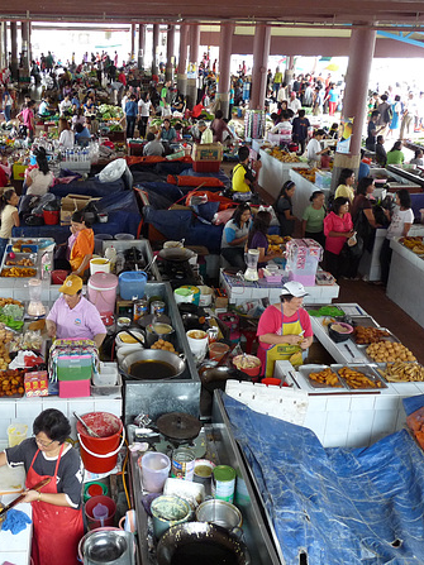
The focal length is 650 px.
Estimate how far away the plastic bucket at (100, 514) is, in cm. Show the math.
Opposite edges: (99, 495), (99, 527)
Actual span ≈ 22.5 cm
Span in the image = 527 - 495 = 32 px
Depth = focal length * actual span / span in the image = 650 * 22.5 / 32 = 457.0 cm
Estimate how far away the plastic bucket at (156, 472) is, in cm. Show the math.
Opposite edges: (154, 451), (154, 493)
Actual span ≈ 30.2 cm
Span in the image = 493 - 451 = 42 px
Depth = focal length * actual span / span in the image = 650 * 30.2 / 42 = 467.4 cm
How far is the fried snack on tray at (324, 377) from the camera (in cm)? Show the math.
Opposite edges: (308, 377), (338, 377)
Actual span ≈ 27.1 cm
Span in the image = 338 - 308 = 30 px
Depth = focal length * actual span / span in the image = 650 * 27.1 / 30 = 587.2 cm
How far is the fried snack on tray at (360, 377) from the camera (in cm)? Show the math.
Opposite edges: (338, 369), (382, 387)
Actual span ≈ 42.7 cm
Span in the image = sqrt((382 - 338)^2 + (387 - 369)^2) = 48 px
Depth = focal length * actual span / span in the image = 650 * 42.7 / 48 = 578.2 cm
